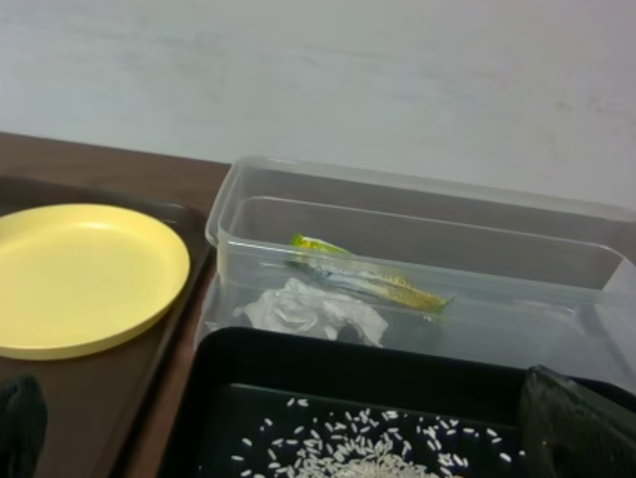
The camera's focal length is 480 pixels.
Is the black tray @ (x=232, y=373) farther from the camera than the spot at (x=559, y=187), or is it the other way around?
That's the spot at (x=559, y=187).
Which sits in front relative to the camera, the spot at (x=147, y=276) or the spot at (x=429, y=300)?
The spot at (x=429, y=300), by the look of it.
I'm wondering how far the black tray @ (x=232, y=373) is from the spot at (x=429, y=300).
It comes to 13.5 cm.
Is the separation between the spot at (x=414, y=345) and the camera under 20 cm?
no
Does the camera see the spot at (x=108, y=373) at a greater distance than the spot at (x=206, y=55)?
no
